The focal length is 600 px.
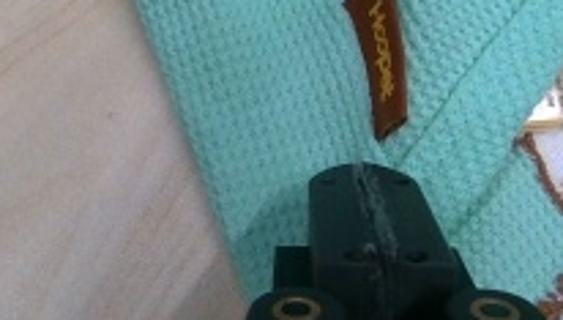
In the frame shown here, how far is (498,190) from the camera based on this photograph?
0.324 feet

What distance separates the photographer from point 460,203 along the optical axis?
9.7cm

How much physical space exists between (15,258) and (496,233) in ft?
0.29

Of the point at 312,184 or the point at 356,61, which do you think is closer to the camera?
the point at 312,184

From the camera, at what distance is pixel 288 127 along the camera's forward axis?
0.12 m

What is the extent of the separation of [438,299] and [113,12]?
0.311 ft

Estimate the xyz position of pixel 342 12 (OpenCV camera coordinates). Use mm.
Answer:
(14, -32, 130)

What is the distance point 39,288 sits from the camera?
11.4 centimetres

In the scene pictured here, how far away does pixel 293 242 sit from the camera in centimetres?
9.6

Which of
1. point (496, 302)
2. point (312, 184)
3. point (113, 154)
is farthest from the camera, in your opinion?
point (113, 154)

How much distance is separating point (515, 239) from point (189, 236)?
0.197ft

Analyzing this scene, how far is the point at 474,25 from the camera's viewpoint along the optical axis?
124mm

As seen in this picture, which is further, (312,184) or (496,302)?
(312,184)

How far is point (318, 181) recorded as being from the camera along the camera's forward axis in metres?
0.10

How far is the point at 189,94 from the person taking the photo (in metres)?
0.12

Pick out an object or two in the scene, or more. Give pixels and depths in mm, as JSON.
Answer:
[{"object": "brown label", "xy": [378, 56], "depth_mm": 125}]

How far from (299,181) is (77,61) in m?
0.06

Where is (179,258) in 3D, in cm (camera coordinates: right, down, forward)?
(-2.0, 1.9, 11.5)
